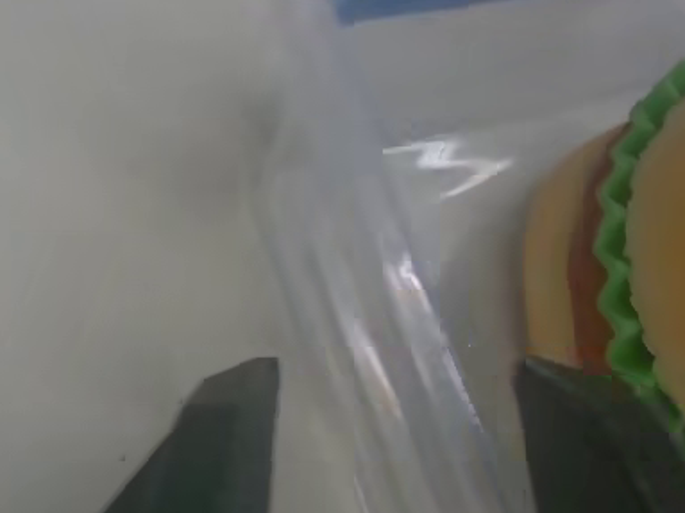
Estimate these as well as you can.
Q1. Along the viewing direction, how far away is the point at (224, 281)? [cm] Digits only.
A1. 14.6

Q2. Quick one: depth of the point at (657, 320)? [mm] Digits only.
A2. 125

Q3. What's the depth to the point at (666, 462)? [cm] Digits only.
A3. 6.7

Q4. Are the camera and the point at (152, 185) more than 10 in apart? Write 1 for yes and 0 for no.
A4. 0

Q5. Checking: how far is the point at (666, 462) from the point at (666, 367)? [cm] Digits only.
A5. 6.2

